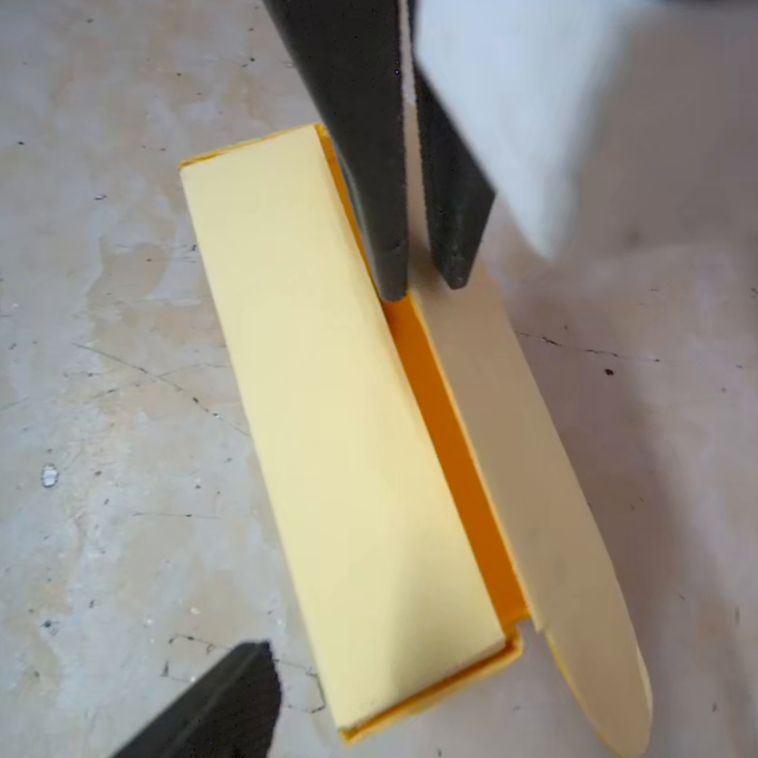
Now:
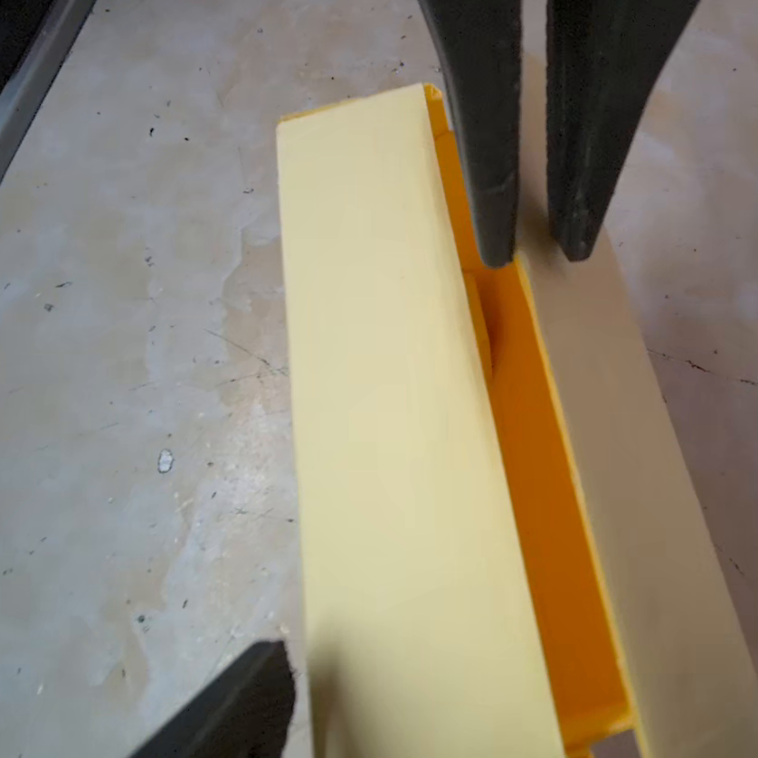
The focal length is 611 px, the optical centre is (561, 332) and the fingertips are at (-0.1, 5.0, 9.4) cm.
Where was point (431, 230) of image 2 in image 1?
[345, 264]
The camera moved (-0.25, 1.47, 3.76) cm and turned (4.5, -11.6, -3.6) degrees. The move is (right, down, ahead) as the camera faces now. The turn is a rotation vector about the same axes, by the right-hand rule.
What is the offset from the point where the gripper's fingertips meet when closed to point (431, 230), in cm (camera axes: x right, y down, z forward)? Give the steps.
Match in image 1: (345, 264)
Lens distortion: small
Corrected for the turn = (345, 264) rotated by (-4.5, 11.6, 3.6) degrees = (480, 306)
Shift in y = 306 - 230 = 76 px
Pixels from centre = 306 - 332 = -26 px
Depth = (focal length × move down - pixels from centre × move ahead) / shift = (611 × 1.47 - (-26) × 3.76) / 76 = (898.17 - (-97.76)) / 76 = 995.93 / 76 = 13.1 cm
Right of the camera = (x - centre x) × depth / focal length = (431 - 561) × 13.1 / 611 = -2.8 cm
Down from the camera = (y - centre y) × depth / focal length = (230 - 332) × 13.1 / 611 = -2.2 cm
Offset = (right, down, depth) - fingertips = (-2.8, -2.2, 13.1) - (-0.1, 5.0, 9.4) = (-2.7, -7.2, 3.7) cm
Between the fingers? no
